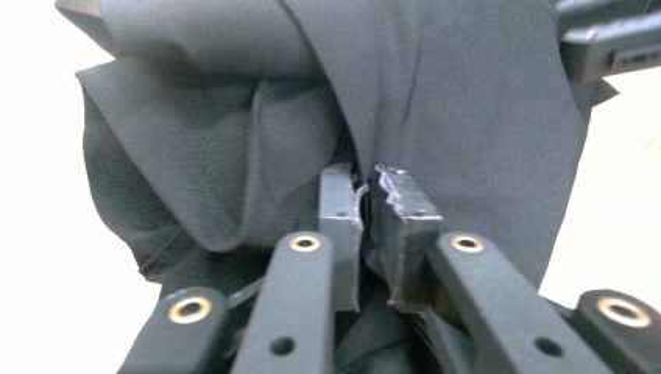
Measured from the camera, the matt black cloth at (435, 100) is 5.0 inches away.
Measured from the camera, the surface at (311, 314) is 2.1 inches away.
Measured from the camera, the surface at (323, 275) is 2.5 inches away.
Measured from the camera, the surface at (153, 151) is 3.7 inches away.
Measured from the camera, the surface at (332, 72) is 3.8 inches away.
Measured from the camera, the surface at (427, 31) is 4.9 inches away.
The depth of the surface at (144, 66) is 3.7 inches.
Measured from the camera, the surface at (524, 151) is 5.7 inches away.
